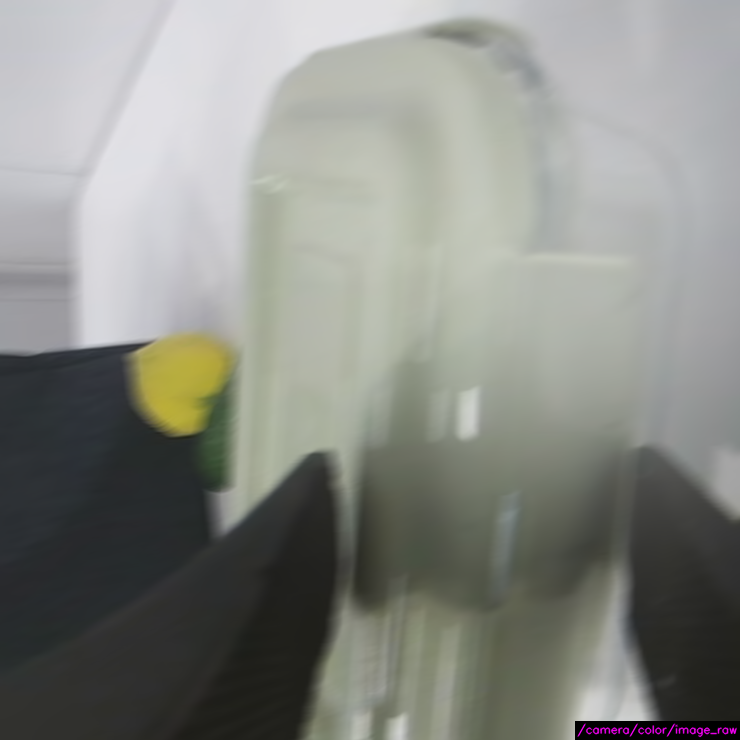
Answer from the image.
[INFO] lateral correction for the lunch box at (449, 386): 0.4 cm to the left
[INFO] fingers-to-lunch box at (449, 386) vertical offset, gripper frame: 2.6 cm up
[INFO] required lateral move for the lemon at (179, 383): left
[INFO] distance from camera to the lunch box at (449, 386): 10.2 cm
